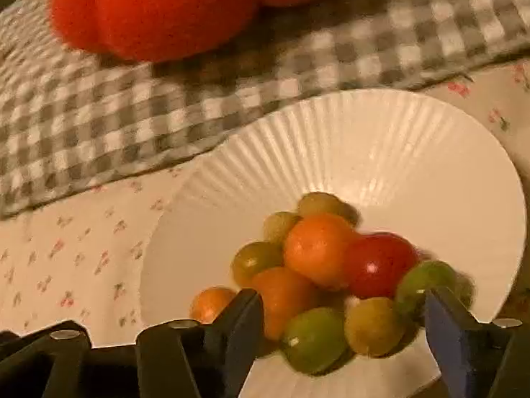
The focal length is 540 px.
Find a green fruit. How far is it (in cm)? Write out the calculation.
Pixel: (314, 341)
Opposite edges: (283, 354), (343, 329)
Size in the image = √((343 − 283)² + (354 − 329)²) = 65 px
Physical size ≈ 2.9 cm
Depth = focal length × physical size ÷ size in the image = 540 × 2.9 ÷ 65 = 24.1 cm
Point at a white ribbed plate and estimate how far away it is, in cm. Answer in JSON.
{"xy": [422, 171], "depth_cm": 30.0}
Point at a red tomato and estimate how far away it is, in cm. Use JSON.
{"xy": [378, 259], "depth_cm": 24.3}
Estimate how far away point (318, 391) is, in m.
0.222
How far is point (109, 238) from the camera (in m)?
0.374
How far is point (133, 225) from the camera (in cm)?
37.5
